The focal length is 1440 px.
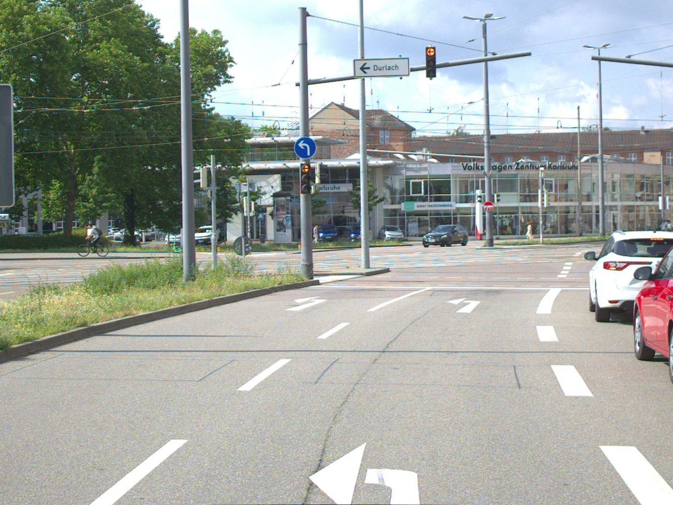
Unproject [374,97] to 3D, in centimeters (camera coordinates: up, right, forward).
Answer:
(491, 121, 4587)

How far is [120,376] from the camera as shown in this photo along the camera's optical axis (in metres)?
14.1

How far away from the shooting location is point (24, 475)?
866 cm

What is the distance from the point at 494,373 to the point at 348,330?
5.29 metres

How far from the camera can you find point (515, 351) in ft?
56.7

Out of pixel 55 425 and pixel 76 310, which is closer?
pixel 55 425

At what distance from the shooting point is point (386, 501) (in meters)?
7.98

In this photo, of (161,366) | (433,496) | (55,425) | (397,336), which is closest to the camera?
(433,496)

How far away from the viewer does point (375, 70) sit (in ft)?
126

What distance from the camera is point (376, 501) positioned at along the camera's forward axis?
7976 mm

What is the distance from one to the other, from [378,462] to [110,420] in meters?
2.72

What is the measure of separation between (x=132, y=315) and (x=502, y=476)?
12926 millimetres

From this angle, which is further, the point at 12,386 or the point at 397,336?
the point at 397,336

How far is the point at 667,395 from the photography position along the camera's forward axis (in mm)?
13016

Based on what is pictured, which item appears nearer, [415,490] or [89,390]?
[415,490]

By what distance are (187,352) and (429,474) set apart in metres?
8.08

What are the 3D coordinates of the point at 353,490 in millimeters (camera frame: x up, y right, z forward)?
(-1351, 95, 8260)

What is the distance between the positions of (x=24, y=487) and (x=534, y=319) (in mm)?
15314

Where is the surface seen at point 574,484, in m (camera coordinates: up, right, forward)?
(-1.39, 1.44, 8.75)

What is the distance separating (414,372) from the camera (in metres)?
14.6

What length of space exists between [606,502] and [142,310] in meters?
14.3

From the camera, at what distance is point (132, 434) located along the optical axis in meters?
10.5

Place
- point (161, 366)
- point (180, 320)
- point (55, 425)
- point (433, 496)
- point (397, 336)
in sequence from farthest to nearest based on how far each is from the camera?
point (180, 320) > point (397, 336) > point (161, 366) > point (55, 425) > point (433, 496)
